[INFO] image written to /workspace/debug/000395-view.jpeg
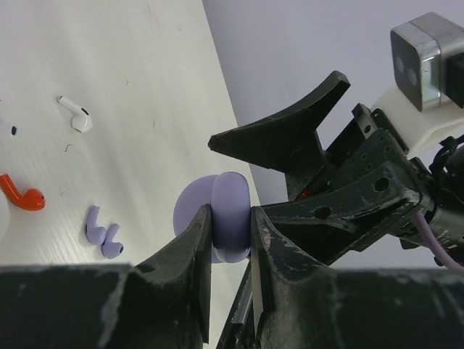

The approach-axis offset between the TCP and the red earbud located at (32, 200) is 2.4 cm.
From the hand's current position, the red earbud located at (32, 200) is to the left.
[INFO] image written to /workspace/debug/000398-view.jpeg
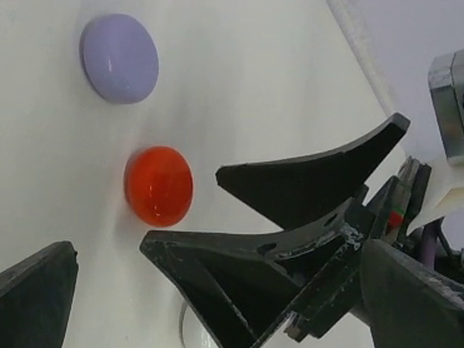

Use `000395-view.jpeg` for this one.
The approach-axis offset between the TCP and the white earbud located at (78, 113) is 10.9 cm.
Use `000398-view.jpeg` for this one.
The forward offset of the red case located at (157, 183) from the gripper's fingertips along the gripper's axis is 10.6 cm.
